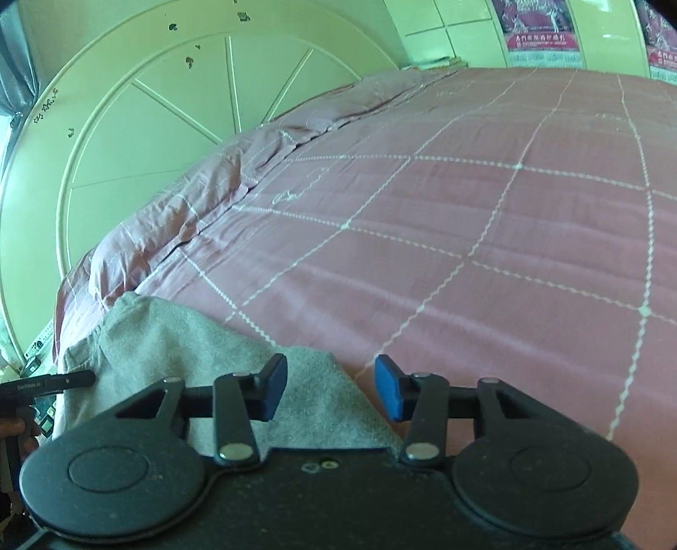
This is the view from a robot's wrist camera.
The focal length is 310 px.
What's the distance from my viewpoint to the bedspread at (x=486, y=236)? About 25.5 centimetres from the camera.
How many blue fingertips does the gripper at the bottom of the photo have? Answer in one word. Two
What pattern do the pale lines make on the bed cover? The pale wavy lines cross each other to make a grid of large squares.
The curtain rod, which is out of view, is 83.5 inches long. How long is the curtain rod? The curtain rod is 83.5 inches long.
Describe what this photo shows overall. A bed with a pink cover fills most of the view, with a rounded, pale headboard behind it on the left. A piece of grey cloth lies near the front edge, just beyond a black gripper. Part of a hand with a black device shows at the lower left.
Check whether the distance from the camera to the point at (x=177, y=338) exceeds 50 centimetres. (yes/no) no
